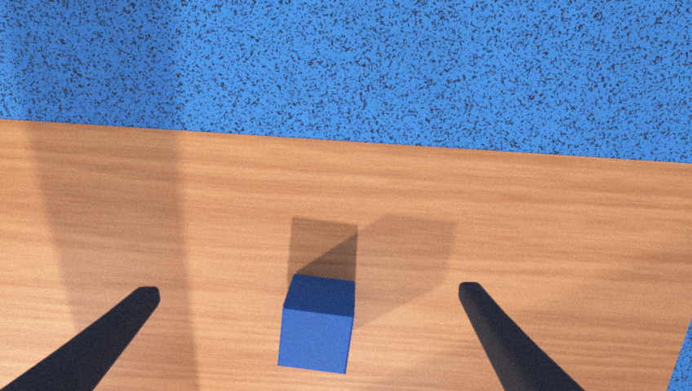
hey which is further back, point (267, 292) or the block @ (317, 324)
Point (267, 292) is further.
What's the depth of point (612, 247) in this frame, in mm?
Around 247 mm.
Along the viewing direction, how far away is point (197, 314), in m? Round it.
Approximately 0.27 m.
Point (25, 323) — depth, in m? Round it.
0.28 m or so.
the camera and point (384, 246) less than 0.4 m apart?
Yes.
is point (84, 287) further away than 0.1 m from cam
Yes.
